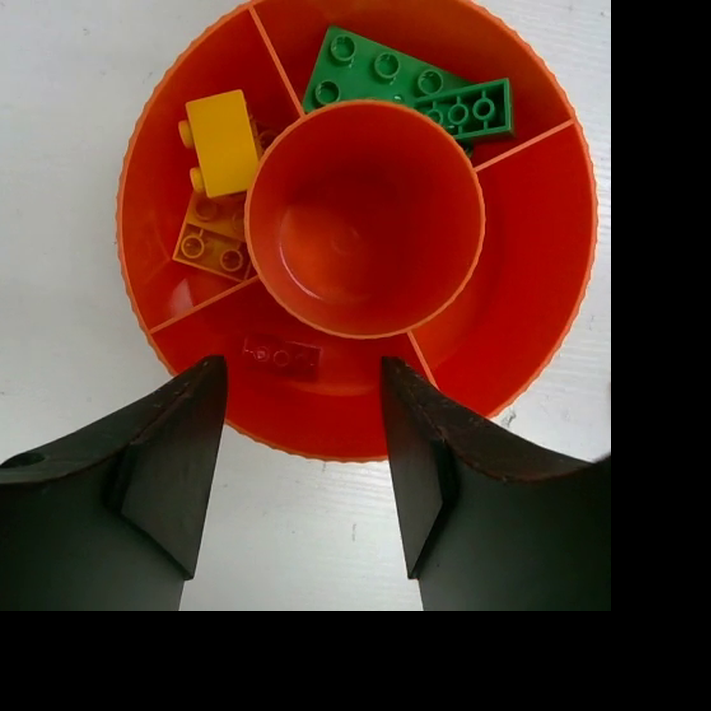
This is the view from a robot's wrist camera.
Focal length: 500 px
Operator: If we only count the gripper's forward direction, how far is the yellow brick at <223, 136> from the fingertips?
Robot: approximately 6.3 cm
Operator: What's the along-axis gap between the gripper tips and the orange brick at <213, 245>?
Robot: approximately 6.6 cm
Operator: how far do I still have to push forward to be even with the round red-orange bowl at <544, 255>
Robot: approximately 4.6 cm
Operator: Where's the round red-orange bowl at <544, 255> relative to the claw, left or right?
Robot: right
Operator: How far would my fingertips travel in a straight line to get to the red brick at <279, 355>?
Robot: approximately 6.6 cm
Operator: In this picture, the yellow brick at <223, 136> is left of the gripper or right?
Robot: left
